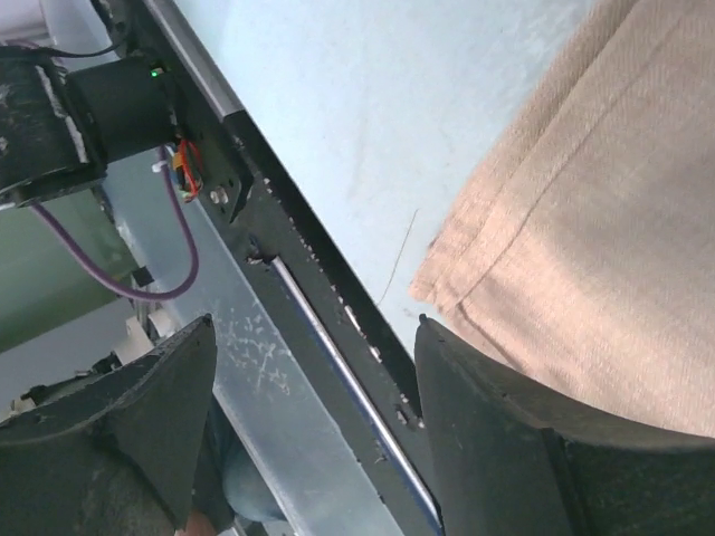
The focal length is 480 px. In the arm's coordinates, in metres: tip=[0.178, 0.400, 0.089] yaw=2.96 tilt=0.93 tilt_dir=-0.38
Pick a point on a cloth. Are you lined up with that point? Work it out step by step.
Cloth: pixel (603, 273)
Going straight down, the gripper lands at: (469, 235)
Error right in the image: about 0.048 m
Error up in the image: about 0.015 m, ignoring height (the point only appears below the landing spot because of the viewpoint)
Image right, in the arm's axes = (cos(yaw), sin(yaw)) = (cos(2.96), sin(2.96)) = (-0.984, 0.181)
Image up, in the arm's axes = (-sin(yaw), cos(yaw)) = (-0.181, -0.984)
Move = error right * image right + error up * image up = 0.048 * (-0.984, 0.181) + 0.015 * (-0.181, -0.984) = (-0.050, -0.006) m
Goal = tip + move = (0.178, 0.400) + (-0.050, -0.006) = (0.128, 0.394) m
Length of the move = sqrt((-0.050)^2 + (-0.006)^2) = 0.050 m
Lined up (within 0.02 m)? 0.050 >= 0.02, so no
